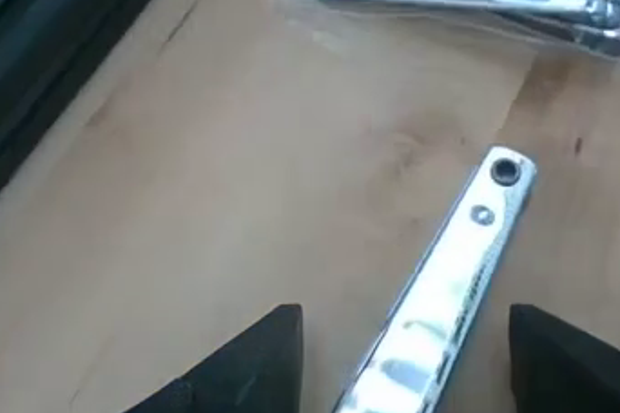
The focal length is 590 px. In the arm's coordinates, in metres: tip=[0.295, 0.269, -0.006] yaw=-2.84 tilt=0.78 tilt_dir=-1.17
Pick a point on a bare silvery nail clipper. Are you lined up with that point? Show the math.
Bare silvery nail clipper: at (434, 317)
Where the gripper would land if lowered vertically: (415, 330)
Gap right in the image ≈ 0.003 m
Gap up in the image ≈ 0.001 m
Image right, in the arm's axes = (cos(yaw), sin(yaw)) = (cos(-2.84), sin(-2.84)) = (-0.955, -0.297)
Image up, in the arm's axes = (-sin(yaw), cos(yaw)) = (0.297, -0.955)
Move = gap right · image right + gap up · image up = 0.003 · (-0.955, -0.297) + 0.001 · (0.297, -0.955) = (-0.003, -0.002) m
Goal = tip + move = (0.295, 0.269) + (-0.003, -0.002) = (0.292, 0.267) m
Length of the move = √((-0.003)² + (-0.002)²) = 0.004 m
Lined up (within 0.02 m)? 0.004 < 0.02, so yes
